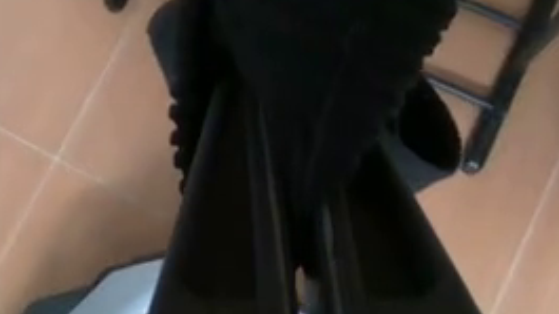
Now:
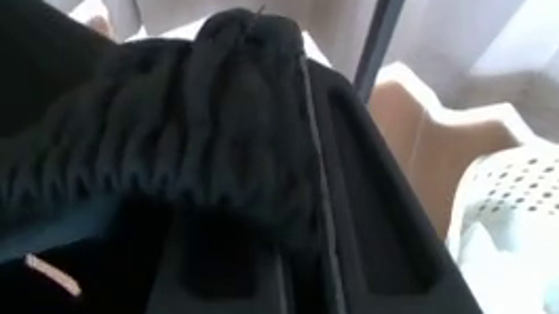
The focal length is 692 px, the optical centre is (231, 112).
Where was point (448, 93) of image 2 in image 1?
out of view
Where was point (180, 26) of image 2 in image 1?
out of view
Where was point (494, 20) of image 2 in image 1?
out of view
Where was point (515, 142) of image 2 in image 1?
out of view
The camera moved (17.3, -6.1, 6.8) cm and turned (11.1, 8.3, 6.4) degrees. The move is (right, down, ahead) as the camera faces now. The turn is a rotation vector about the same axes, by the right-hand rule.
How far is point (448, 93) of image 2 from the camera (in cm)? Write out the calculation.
Match in image 1: out of view, so can't triangulate
Depth by eye: about 128.3 cm
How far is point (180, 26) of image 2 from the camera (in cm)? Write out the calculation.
Match in image 1: out of view, so can't triangulate
Depth by eye: about 134.3 cm
